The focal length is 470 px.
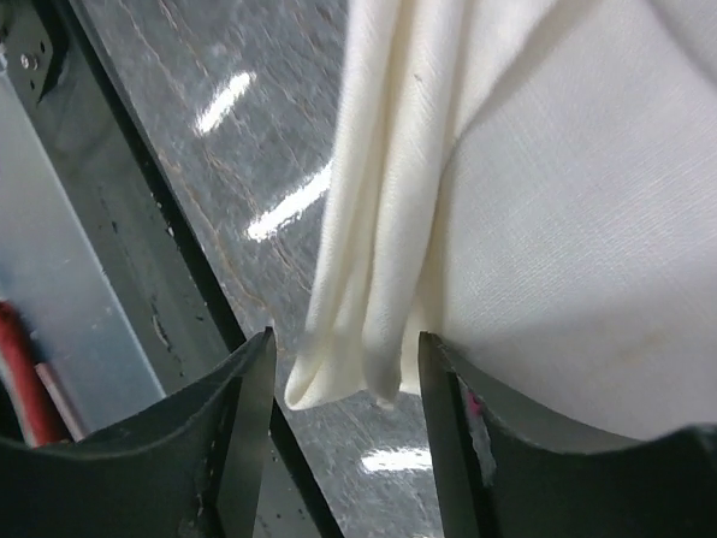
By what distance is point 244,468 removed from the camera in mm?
106

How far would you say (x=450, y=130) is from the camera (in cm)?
13.6

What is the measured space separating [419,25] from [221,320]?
20.6 centimetres

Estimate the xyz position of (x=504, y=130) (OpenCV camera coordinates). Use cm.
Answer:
(4.1, -3.8, 13.1)

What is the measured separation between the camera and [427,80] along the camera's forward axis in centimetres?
12.7

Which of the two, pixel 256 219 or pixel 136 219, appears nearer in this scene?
pixel 256 219

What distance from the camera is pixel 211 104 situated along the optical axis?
0.22 m

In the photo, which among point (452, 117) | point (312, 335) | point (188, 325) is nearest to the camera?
point (452, 117)

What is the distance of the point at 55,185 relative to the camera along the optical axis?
367 millimetres

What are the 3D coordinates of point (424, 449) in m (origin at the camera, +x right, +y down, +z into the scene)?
(0.028, 0.078, 0.202)

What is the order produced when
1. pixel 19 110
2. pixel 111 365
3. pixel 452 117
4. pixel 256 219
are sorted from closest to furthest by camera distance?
pixel 452 117 → pixel 256 219 → pixel 19 110 → pixel 111 365

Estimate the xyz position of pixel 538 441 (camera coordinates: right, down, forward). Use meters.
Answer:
(0.026, 0.025, 0.067)

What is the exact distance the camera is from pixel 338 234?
0.14m

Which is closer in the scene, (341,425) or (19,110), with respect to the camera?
(341,425)

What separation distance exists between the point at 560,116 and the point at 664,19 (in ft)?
0.09

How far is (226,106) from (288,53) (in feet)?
0.15

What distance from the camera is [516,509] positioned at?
64 mm

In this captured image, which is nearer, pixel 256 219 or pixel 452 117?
pixel 452 117

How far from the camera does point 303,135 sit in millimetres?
190

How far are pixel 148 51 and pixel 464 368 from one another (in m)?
0.23

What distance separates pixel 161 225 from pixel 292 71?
0.15 metres

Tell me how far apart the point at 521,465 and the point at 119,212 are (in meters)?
0.32

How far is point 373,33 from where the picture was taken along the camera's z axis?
0.408 ft
